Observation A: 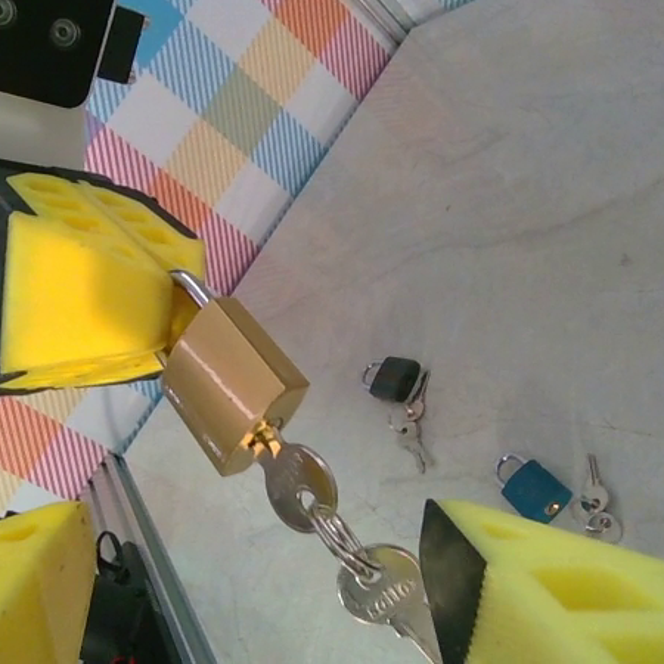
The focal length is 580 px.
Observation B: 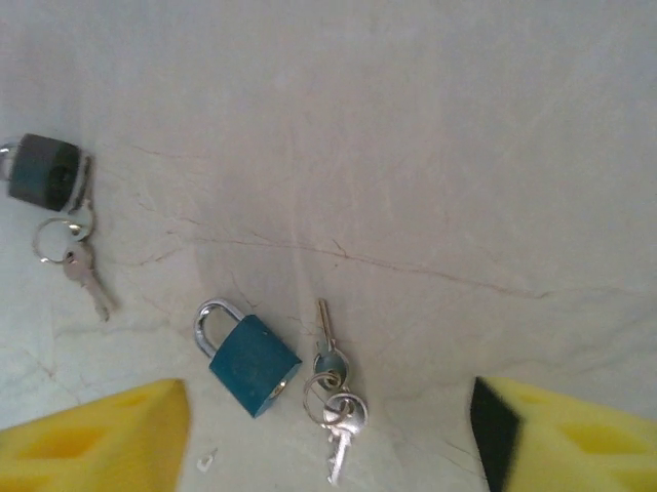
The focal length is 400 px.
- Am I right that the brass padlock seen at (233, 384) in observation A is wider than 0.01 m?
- yep
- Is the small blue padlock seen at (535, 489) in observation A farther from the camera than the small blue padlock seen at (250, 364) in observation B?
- yep
